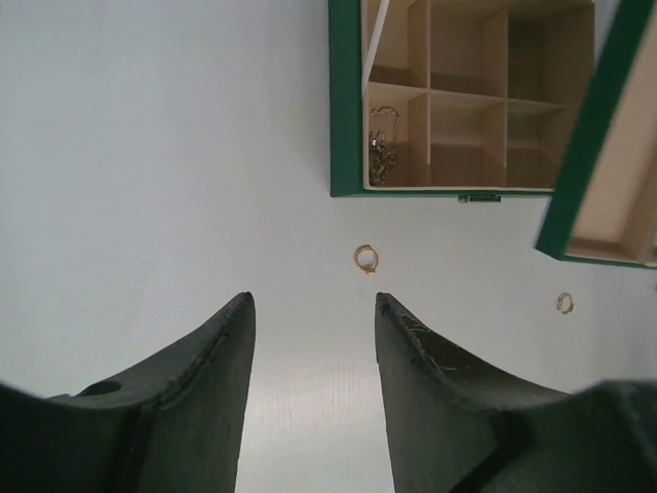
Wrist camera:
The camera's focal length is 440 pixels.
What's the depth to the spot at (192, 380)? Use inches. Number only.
3.1
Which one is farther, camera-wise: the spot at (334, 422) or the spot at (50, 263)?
spot at (334, 422)
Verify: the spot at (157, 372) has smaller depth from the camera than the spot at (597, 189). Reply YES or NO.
YES
